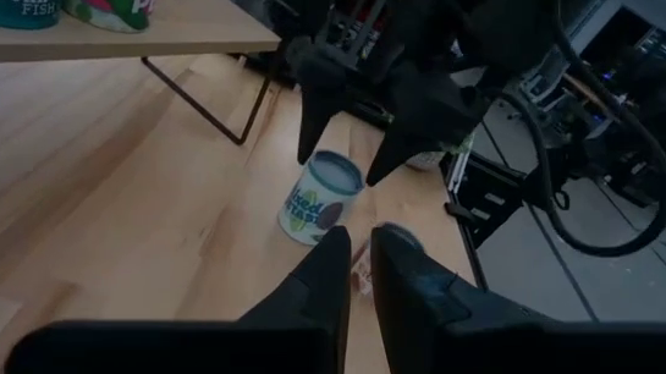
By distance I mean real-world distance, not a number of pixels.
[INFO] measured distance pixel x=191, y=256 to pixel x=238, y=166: 6.0 inches
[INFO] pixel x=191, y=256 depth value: 13.7 inches
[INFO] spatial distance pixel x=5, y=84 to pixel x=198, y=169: 8.1 inches
